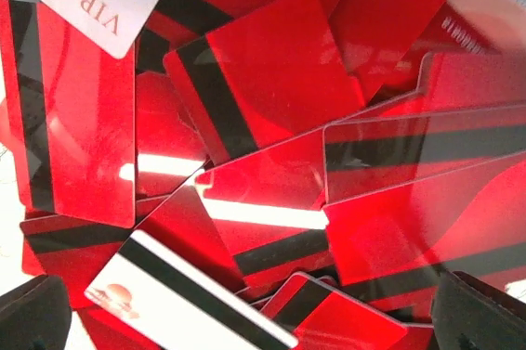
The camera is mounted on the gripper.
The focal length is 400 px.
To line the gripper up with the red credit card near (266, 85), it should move 0.3 centimetres to the right and 3.5 centimetres up.
